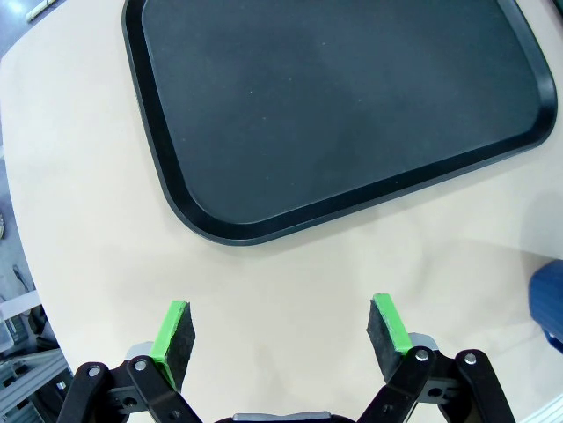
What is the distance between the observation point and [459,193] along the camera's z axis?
21.8cm

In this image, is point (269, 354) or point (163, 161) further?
point (269, 354)

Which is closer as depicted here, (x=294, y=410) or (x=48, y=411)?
(x=294, y=410)

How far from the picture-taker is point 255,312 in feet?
0.771

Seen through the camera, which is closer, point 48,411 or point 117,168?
point 117,168

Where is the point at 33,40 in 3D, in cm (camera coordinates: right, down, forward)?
(-26.8, -19.1, 23.0)

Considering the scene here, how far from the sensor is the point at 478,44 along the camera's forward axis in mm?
203

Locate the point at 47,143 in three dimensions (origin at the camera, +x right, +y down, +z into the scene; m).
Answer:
(-0.217, -0.069, 0.235)

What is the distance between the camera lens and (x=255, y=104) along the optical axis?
0.722 ft

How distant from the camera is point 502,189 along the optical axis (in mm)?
215

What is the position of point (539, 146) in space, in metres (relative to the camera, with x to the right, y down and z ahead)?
(0.228, -0.062, 0.209)

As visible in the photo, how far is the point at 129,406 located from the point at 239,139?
18.3 cm

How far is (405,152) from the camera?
21.6 centimetres

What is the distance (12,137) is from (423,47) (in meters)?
0.395

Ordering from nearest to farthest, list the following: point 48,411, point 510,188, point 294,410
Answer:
point 510,188, point 294,410, point 48,411

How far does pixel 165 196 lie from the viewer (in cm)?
21.5

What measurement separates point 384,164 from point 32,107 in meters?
0.329

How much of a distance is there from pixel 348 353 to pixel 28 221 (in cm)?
31.9

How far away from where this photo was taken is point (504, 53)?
0.202m

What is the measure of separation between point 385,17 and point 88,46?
262mm

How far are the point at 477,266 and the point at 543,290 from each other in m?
0.071

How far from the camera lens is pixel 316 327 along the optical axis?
233 mm

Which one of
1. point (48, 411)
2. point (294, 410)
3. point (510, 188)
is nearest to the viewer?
point (510, 188)
